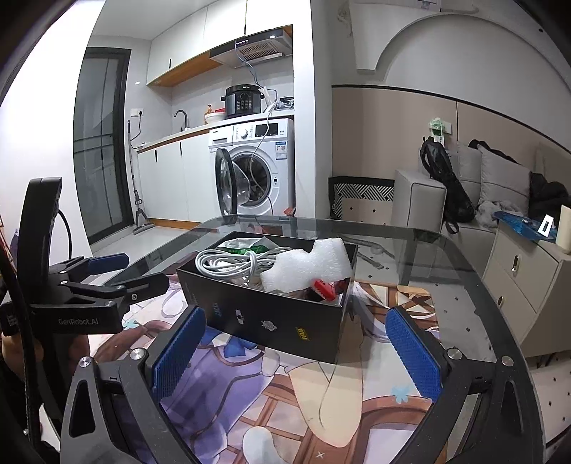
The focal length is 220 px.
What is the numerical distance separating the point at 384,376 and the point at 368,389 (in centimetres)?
2.2

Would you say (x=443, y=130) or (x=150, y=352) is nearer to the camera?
(x=150, y=352)

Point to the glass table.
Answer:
(445,263)

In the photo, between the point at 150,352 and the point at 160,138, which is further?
the point at 160,138

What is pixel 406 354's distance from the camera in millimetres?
80

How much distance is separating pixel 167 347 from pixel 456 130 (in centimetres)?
198.1

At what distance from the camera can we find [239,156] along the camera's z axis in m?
1.313

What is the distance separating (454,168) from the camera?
1.157 m

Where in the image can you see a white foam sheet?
(307, 267)

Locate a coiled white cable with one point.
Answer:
(228, 263)

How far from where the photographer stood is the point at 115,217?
1715mm

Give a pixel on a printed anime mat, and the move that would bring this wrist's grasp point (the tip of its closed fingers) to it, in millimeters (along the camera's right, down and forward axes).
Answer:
(286, 400), offset (-10, 94, 24)

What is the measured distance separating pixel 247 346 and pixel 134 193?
2.451 meters

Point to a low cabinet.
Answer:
[524, 281]

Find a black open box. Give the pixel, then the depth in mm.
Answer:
(270, 314), 186 mm

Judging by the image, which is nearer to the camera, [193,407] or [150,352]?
[150,352]

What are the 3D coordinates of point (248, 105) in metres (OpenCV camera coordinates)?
(-0.332, -0.991, 1.276)

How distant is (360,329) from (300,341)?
0.262 ft

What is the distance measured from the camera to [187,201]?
5.802 ft

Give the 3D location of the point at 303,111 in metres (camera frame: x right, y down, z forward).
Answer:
(0.044, -0.797, 1.109)

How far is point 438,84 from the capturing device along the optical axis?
3.614 ft

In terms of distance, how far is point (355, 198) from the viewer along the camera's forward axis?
1736 millimetres

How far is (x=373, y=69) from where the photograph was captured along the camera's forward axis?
1210 millimetres
